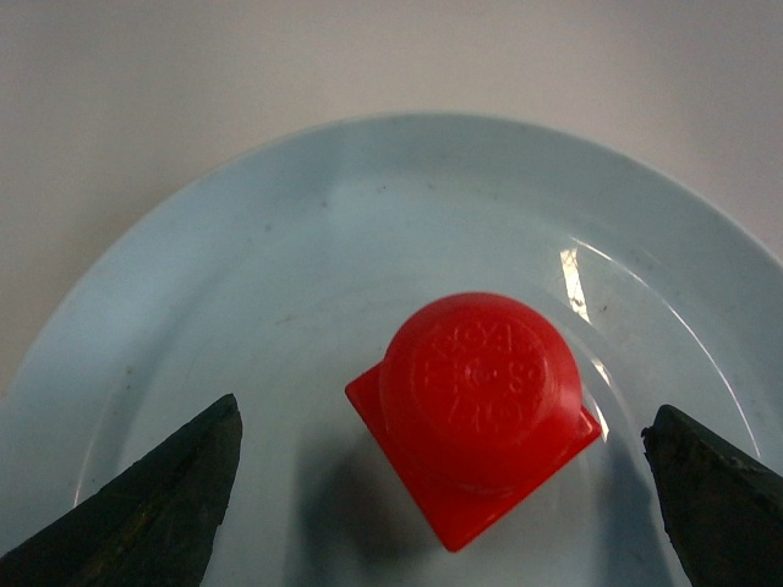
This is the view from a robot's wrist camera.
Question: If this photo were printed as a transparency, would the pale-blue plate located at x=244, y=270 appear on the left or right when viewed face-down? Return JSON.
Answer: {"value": "right"}

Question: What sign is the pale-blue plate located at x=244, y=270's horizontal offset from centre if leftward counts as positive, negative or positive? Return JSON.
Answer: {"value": "positive"}

